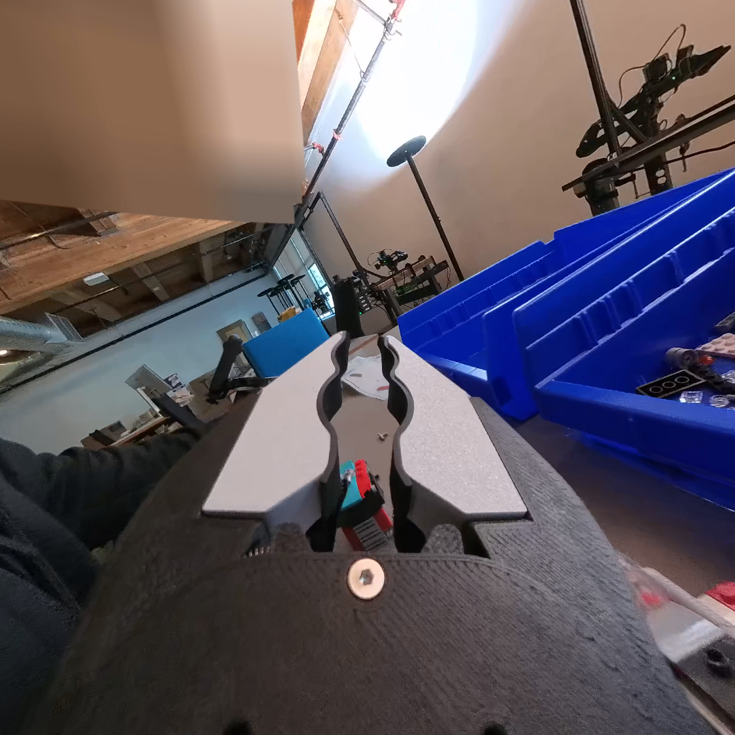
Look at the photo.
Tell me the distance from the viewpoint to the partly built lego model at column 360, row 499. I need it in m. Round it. It's about 0.21 metres away.
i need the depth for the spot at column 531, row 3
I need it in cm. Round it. Maybe 198 centimetres.
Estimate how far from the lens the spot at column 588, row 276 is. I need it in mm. Estimated at 215 millimetres.
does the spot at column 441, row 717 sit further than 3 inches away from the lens no
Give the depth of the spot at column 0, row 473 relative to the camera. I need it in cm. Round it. Maybe 31 centimetres.
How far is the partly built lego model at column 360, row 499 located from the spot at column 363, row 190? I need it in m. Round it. Just about 4.61 metres.
